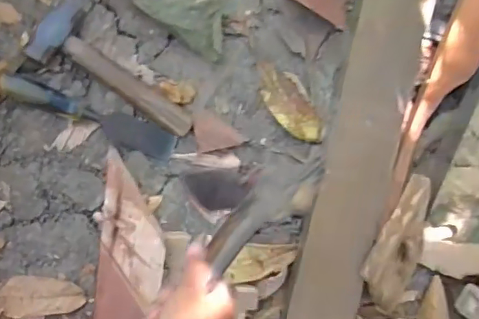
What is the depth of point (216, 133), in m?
0.686
